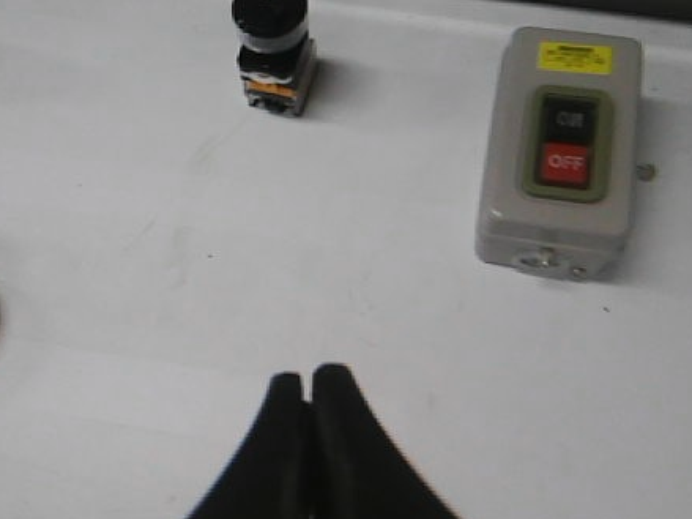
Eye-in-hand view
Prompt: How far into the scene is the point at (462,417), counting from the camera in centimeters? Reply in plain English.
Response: It's about 33.6 centimeters away.

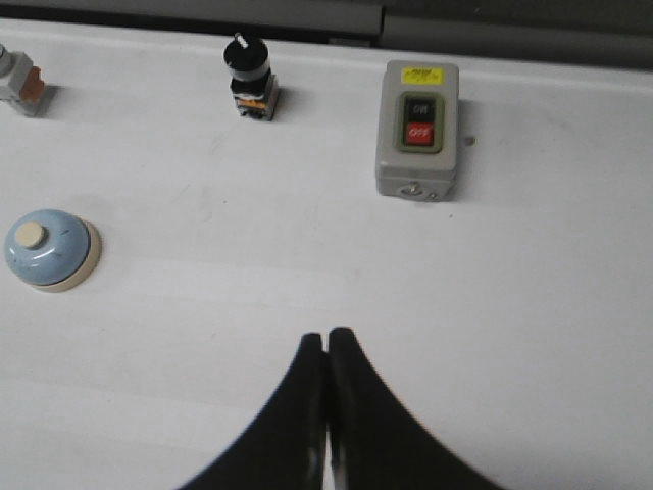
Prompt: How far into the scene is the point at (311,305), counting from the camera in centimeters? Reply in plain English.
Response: It's about 37.2 centimeters away.

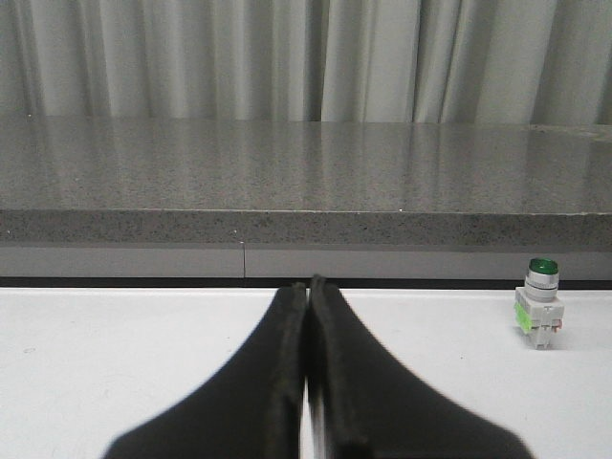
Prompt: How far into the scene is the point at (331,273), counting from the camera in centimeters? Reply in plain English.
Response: It's about 54.6 centimeters away.

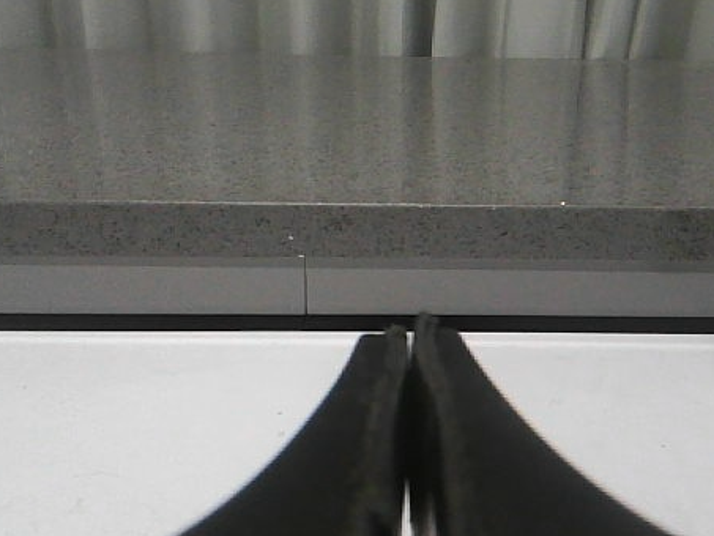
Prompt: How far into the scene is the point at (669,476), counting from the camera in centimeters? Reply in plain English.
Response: It's about 40.5 centimeters away.

